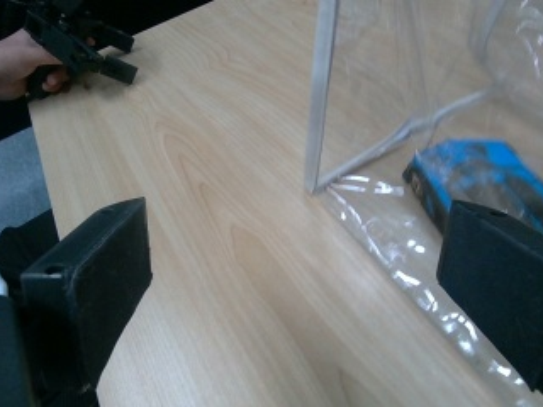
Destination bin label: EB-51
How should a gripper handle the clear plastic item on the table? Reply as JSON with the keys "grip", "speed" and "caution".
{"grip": "light pinch on a pale edge", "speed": "slow", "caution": "the thin clear plastic may bend, crease or be hard to see"}
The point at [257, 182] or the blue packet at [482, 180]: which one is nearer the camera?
The blue packet at [482, 180]
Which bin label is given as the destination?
EB-51
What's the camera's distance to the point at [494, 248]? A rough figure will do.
8 centimetres
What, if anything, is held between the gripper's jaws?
Nothing; the jaws are open.
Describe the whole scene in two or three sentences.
A light wood-grain table fills most of the view, with the two black jaws of a gripper at the left and right edges. On the right there is clear plastic with pale edging, next to a blue and black item. At the top left, a person's hand is holding a black device over the edge of the table.
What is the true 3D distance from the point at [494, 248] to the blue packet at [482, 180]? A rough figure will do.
18 centimetres
